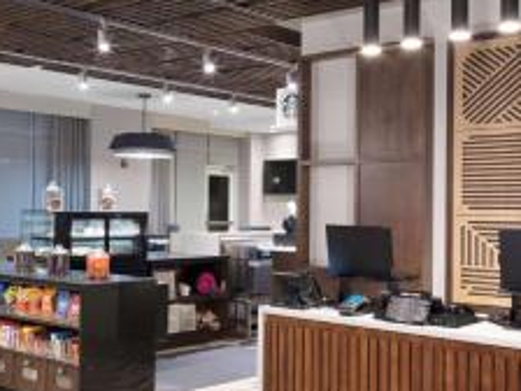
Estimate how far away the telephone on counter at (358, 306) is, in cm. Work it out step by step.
Edge pixels: (337, 309), (374, 302)
Real span ~ 18.9 cm
Span in pixels = sqrt((374 - 337)**2 + (309 - 302)**2) = 38 px
Focal length ~ 810 px
Depth = focal length * real span / span in pixels = 810 * 18.9 / 38 = 402.9 cm
